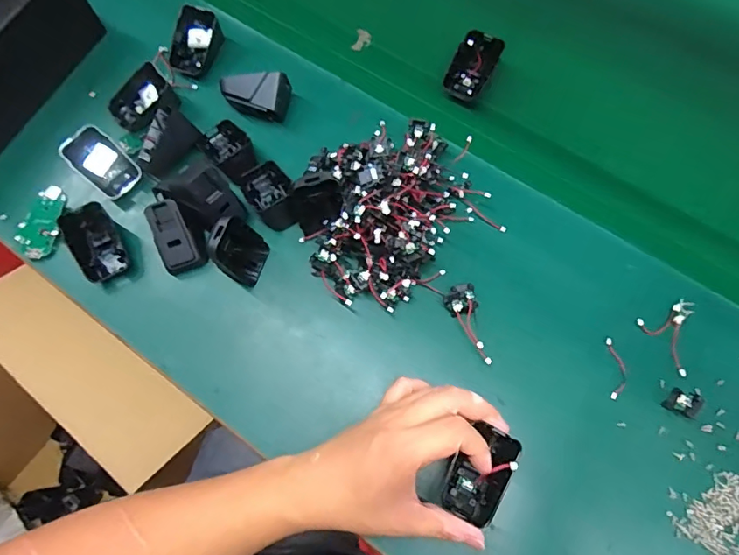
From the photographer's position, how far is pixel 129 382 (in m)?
0.787

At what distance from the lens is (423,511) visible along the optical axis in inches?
14.15

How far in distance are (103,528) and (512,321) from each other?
0.360m

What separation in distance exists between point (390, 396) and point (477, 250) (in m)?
0.167

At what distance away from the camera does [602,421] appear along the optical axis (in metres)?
0.426

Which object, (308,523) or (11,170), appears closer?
(308,523)

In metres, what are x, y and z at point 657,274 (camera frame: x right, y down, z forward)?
(0.261, -0.003, 0.453)

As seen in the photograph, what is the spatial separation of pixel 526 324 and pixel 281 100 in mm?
331

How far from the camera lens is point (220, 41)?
1.821 ft

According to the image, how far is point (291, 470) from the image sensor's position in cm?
37.6

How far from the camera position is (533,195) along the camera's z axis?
19.35 inches

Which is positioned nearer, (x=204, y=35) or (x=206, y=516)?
(x=206, y=516)

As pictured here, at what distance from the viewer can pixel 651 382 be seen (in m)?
0.427

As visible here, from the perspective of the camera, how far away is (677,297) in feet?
1.454

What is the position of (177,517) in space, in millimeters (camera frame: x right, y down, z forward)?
(-137, 171, 356)

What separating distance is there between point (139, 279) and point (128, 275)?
0.41 inches

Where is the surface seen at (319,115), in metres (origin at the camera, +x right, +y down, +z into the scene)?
(-0.054, -0.174, 0.540)

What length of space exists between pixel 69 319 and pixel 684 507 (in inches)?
30.02

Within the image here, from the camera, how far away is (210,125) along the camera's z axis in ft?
1.724

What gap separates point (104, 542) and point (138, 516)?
2.5 cm

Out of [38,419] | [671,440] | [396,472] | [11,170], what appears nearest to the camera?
[396,472]

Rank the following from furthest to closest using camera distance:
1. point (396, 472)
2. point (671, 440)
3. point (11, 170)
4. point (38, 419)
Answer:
1. point (38, 419)
2. point (11, 170)
3. point (671, 440)
4. point (396, 472)

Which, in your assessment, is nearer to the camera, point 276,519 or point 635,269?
point 276,519
